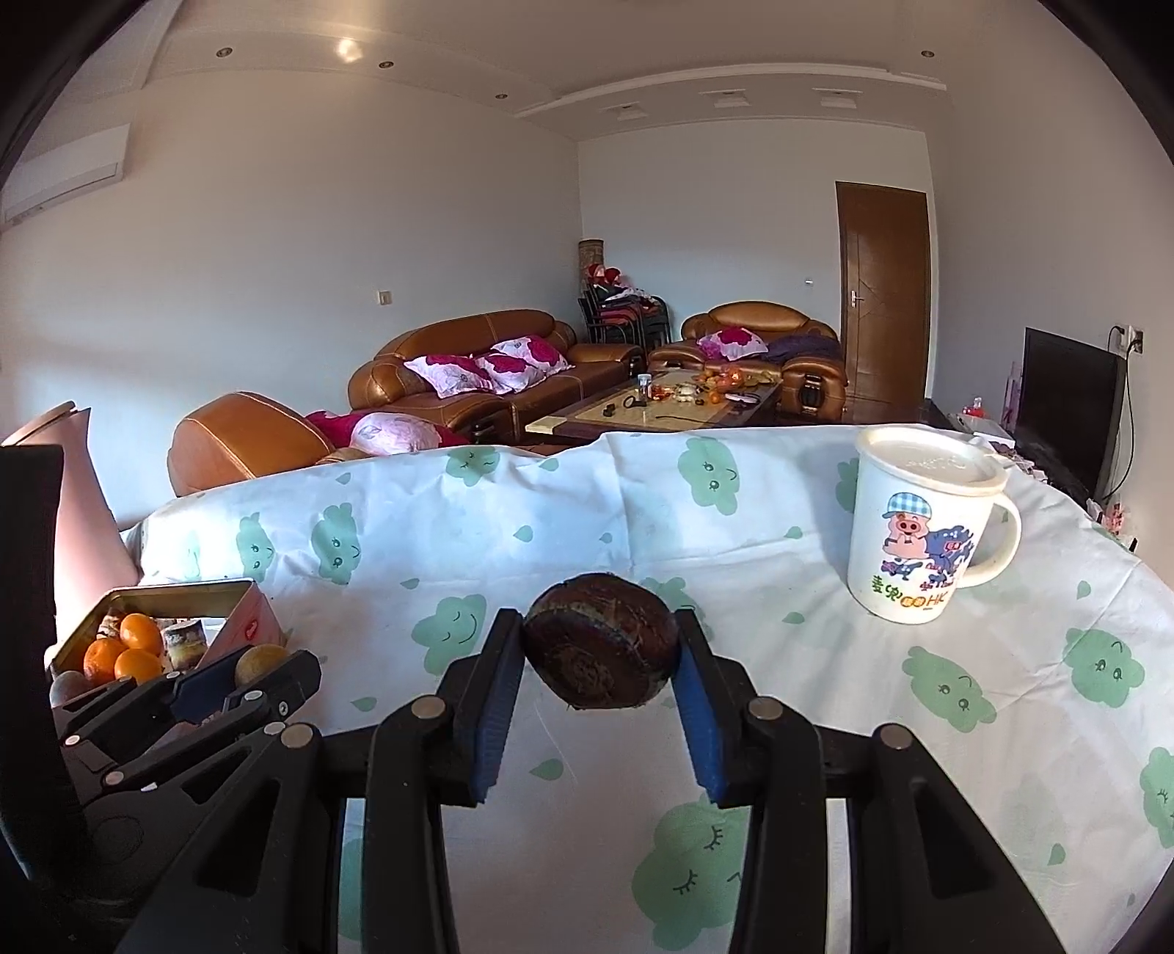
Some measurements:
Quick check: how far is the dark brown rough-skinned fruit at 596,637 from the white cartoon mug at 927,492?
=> about 18.3 cm
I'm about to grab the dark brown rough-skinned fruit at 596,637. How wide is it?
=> about 3.7 cm
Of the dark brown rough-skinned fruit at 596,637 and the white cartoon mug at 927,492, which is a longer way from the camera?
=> the white cartoon mug
